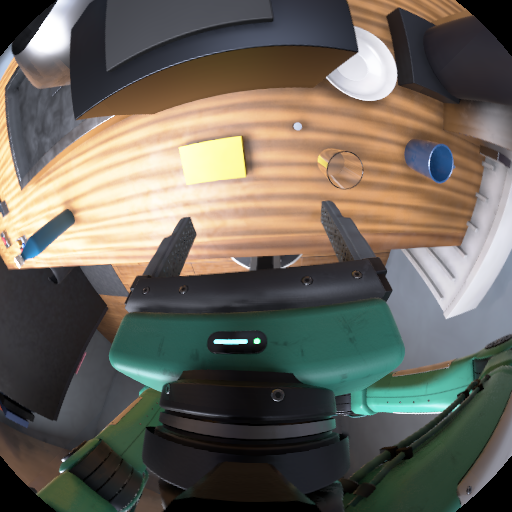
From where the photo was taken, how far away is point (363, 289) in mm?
64

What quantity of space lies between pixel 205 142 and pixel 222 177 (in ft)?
0.266

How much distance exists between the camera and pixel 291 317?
61 mm

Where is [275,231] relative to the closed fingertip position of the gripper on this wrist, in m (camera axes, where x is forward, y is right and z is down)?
(0.311, 0.048, -0.027)

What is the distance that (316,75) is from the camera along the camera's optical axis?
18.9 centimetres

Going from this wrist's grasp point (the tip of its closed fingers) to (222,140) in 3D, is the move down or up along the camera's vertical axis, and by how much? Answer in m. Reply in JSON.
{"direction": "up", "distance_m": 0.188}

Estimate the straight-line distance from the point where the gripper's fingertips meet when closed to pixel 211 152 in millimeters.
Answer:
262

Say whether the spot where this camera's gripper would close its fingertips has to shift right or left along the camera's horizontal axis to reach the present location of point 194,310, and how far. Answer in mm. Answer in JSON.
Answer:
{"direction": "left", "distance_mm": 23}

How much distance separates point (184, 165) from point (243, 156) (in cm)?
12.4

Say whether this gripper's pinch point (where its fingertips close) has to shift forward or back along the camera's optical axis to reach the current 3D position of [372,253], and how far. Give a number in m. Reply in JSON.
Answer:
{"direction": "back", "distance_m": 0.067}

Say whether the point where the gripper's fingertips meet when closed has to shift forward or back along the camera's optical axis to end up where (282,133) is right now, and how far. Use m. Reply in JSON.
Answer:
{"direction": "forward", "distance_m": 0.173}

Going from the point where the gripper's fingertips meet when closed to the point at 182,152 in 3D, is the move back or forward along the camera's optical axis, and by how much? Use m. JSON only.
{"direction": "forward", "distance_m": 0.178}

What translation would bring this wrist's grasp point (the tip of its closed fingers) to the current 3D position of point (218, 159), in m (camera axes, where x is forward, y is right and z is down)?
(0.187, -0.073, -0.158)

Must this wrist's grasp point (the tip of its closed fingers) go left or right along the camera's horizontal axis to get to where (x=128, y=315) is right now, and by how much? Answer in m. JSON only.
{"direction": "left", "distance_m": 0.054}

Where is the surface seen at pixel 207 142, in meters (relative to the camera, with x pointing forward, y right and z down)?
(0.328, -0.094, -0.220)

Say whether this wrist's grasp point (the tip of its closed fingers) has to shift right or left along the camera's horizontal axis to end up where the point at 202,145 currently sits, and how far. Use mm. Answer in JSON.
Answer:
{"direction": "left", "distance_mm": 104}

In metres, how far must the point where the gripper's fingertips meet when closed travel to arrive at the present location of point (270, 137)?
0.274

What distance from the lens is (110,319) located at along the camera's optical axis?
8.755 ft

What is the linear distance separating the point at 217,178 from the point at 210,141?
0.079 m

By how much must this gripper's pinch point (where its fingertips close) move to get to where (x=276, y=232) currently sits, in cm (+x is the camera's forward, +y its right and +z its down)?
(31.3, 5.1, -2.5)
